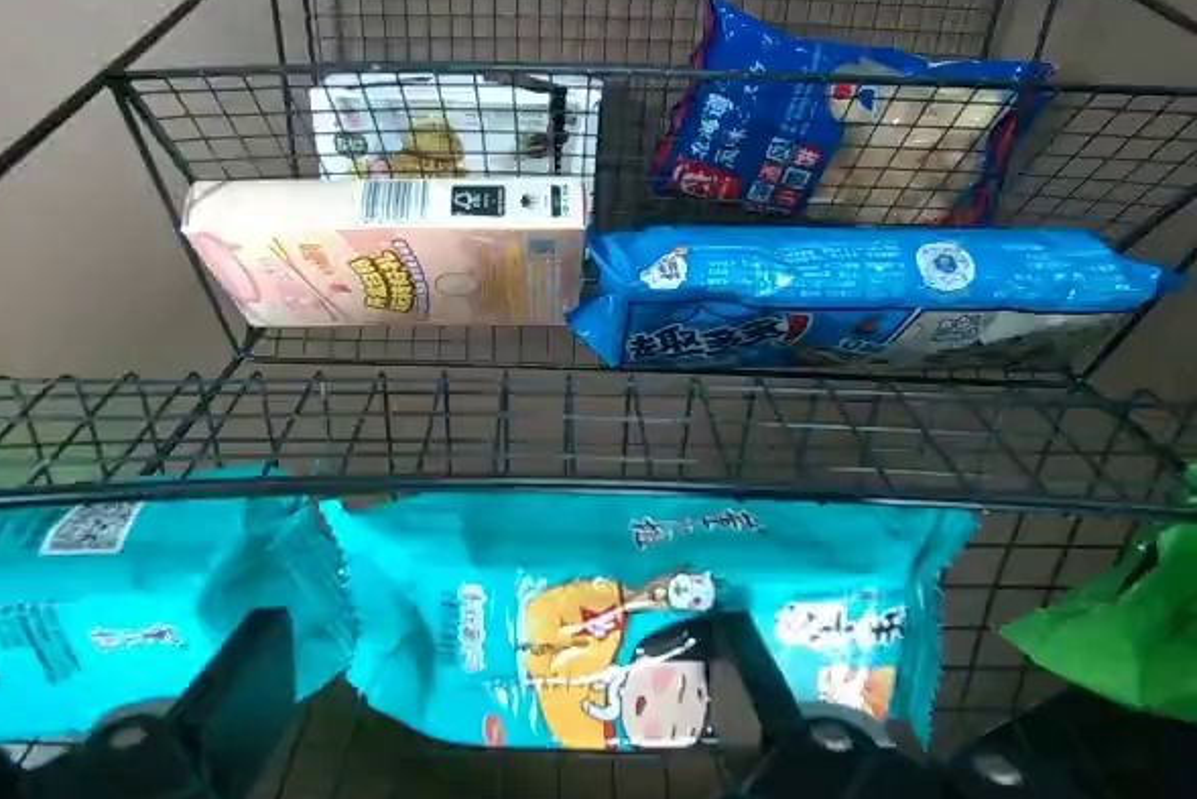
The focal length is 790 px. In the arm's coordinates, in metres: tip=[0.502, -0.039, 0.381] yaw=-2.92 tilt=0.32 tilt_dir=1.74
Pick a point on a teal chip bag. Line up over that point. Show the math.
Teal chip bag: at (527, 619)
Going straight down, the gripper lands at: (506, 624)
Error right in the picture: about 0.004 m
Error up in the picture: about 0.004 m
Picture right, in the arm's axes = (cos(yaw), sin(yaw)) = (cos(-2.92), sin(-2.92)) = (-0.976, -0.220)
Picture up, in the arm's axes = (-sin(yaw), cos(yaw)) = (0.220, -0.976)
Move = error right * picture right + error up * picture up = 0.004 * (-0.976, -0.220) + 0.004 * (0.220, -0.976) = (-0.003, -0.005) m
Target = tip + move = (0.502, -0.039) + (-0.003, -0.005) = (0.499, -0.044) m
Length of the move = sqrt((-0.003)^2 + (-0.005)^2) = 0.006 m
Already lined up (within 0.02 m)? 0.006 < 0.02, so yes
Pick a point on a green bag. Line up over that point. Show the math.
Green bag: at (1118, 635)
Going straight down, the gripper lands at: (506, 624)
Error right in the picture: about 0.121 m
Error up in the picture: about -0.003 m
Picture right, in the arm's axes = (cos(yaw), sin(yaw)) = (cos(-2.92), sin(-2.92)) = (-0.976, -0.220)
Picture up, in the arm's axes = (-sin(yaw), cos(yaw)) = (0.220, -0.976)
Move = error right * picture right + error up * picture up = 0.121 * (-0.976, -0.220) + (-0.003) * (0.220, -0.976) = (-0.119, -0.024) m
Target = tip + move = (0.502, -0.039) + (-0.119, -0.024) = (0.383, -0.063) m
Length of the move = sqrt((-0.119)^2 + (-0.024)^2) = 0.121 m
Already lined up (within 0.02 m)? 0.121 >= 0.02, so no
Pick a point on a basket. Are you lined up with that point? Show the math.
Basket: at (513, 9)
Going straight down, the gripper lands at: (506, 624)
Error right in the picture: about -0.019 m
Error up in the picture: about 0.101 m
Picture right, in the arm's axes = (cos(yaw), sin(yaw)) = (cos(-2.92), sin(-2.92)) = (-0.976, -0.220)
Picture up, in the arm's axes = (-sin(yaw), cos(yaw)) = (0.220, -0.976)
Move = error right * picture right + error up * picture up = -0.019 * (-0.976, -0.220) + 0.101 * (0.220, -0.976) = (0.041, -0.094) m
Target = tip + move = (0.502, -0.039) + (0.041, -0.094) = (0.543, -0.133) m
Length of the move = sqrt(0.041^2 + (-0.094)^2) = 0.103 m
Lined up (within 0.02 m)? 0.103 >= 0.02, so no
